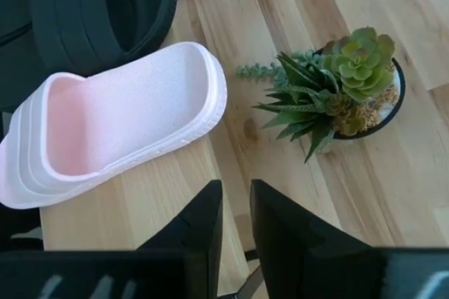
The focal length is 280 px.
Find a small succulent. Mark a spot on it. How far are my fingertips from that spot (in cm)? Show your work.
Where the fingertips would meet: at (238, 190), depth ≈ 10.9 cm
Small succulent: at (358, 56), depth ≈ 26.5 cm
Ahead = object depth - fingertip depth = 26.5 - 10.9 = 15.6 cm
Right of the fingertips ≈ 12.8 cm
Down from the fingertips ≈ -10.0 cm
Straight-line distance = √(ahead² + right² + down²) = √(15.6² + 12.8² + (-10.0)²) = 22.5 cm
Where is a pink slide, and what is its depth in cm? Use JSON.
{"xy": [98, 123], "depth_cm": 24.8}
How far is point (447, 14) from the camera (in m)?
0.314
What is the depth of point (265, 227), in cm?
8.5
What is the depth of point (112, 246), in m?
0.253
